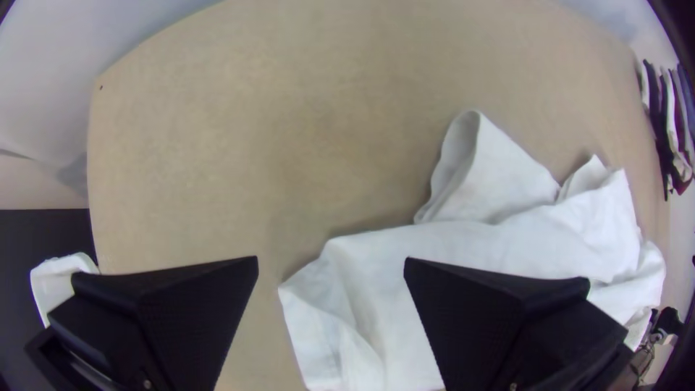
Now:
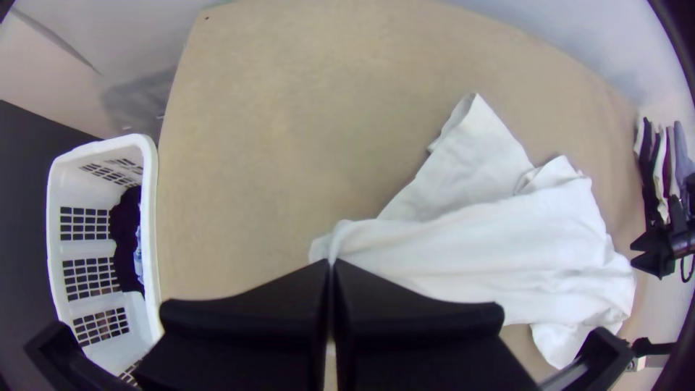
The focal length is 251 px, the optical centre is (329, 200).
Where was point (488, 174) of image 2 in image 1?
[506, 237]
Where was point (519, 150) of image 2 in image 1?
[544, 174]
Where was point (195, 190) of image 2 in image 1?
hidden
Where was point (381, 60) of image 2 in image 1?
[314, 85]
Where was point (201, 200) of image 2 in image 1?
hidden
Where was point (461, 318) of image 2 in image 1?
on the gripper
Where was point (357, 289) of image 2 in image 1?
on the gripper
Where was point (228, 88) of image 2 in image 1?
[134, 188]
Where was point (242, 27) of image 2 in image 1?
[133, 90]
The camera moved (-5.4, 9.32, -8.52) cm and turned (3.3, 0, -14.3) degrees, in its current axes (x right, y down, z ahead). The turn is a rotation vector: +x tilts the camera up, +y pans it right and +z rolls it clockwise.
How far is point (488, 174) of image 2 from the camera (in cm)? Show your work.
Match in image 1: (506, 237)
Lens distortion: too large to triangulate
Estimated depth ≈ 22.9 cm
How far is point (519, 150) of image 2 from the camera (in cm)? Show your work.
Match in image 1: (544, 174)
Lens distortion: too large to triangulate
Estimated depth ≈ 22.9 cm
